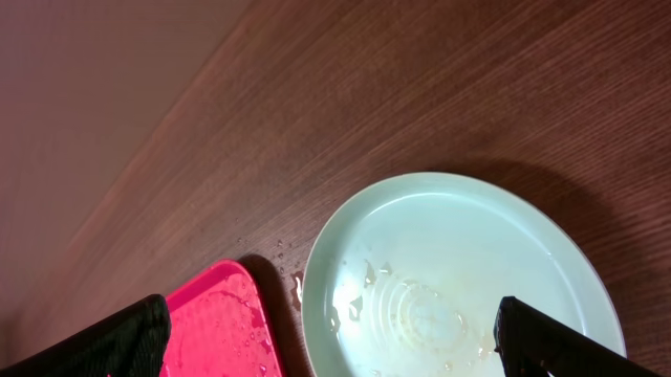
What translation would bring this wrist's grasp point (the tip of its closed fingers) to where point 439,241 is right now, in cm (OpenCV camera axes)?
(7.0, 0.1, 12.8)

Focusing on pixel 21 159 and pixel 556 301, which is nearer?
pixel 556 301

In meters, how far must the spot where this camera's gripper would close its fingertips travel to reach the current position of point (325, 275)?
0.17

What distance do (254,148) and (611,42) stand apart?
0.29 meters

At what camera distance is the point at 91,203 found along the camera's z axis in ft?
1.90

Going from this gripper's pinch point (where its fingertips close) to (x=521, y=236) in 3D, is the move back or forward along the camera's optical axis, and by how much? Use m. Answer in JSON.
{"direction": "forward", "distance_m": 0.099}

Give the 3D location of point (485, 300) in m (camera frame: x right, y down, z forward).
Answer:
(0.093, 0.068, 0.205)

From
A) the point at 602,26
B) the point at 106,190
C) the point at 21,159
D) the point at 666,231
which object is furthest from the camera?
the point at 106,190

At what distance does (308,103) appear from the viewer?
317 mm

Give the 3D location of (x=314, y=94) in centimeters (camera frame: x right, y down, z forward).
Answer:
(-1.7, -8.6, 31.5)

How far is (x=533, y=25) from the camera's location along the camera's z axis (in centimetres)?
21.3

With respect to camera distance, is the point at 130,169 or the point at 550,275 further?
the point at 130,169

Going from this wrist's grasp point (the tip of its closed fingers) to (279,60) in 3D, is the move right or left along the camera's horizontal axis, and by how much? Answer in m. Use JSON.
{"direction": "left", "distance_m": 0.054}

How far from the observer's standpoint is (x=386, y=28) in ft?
0.91

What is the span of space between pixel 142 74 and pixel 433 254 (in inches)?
15.29

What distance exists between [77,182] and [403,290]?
535 mm

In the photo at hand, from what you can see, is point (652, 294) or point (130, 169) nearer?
point (652, 294)

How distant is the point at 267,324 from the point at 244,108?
0.731ft

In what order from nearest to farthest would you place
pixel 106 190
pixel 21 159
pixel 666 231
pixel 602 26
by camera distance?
pixel 666 231, pixel 602 26, pixel 21 159, pixel 106 190

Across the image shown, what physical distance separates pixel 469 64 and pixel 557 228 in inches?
4.90

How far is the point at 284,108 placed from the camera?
1.100ft

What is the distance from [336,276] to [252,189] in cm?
14.0

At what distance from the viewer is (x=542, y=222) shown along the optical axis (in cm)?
17.9

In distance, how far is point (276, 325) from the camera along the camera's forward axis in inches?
12.22

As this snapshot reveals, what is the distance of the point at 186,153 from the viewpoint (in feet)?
1.41

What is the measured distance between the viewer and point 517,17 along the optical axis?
0.22 m

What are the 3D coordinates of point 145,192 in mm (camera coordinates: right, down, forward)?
(-267, 7, 482)
